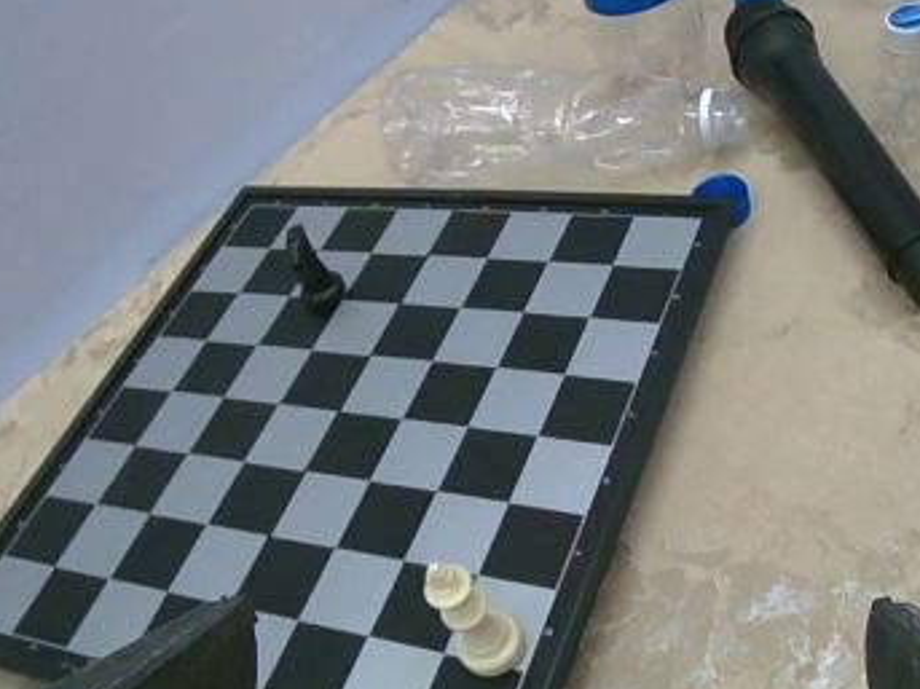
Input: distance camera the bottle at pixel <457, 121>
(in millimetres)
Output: It's about 594 mm away.
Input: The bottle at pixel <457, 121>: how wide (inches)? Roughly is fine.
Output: Around 2 in, I'd say.
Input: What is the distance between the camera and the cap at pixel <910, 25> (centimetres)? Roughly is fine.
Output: Maybe 58 cm.
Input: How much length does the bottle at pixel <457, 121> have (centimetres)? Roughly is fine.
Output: Estimated 21 cm.
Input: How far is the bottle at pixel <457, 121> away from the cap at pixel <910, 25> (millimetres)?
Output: Roughly 261 mm.
